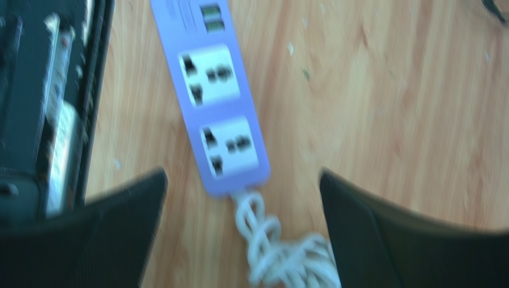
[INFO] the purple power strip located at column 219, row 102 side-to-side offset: left by 1.6 centimeters
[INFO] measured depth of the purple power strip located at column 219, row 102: 17.4 centimeters
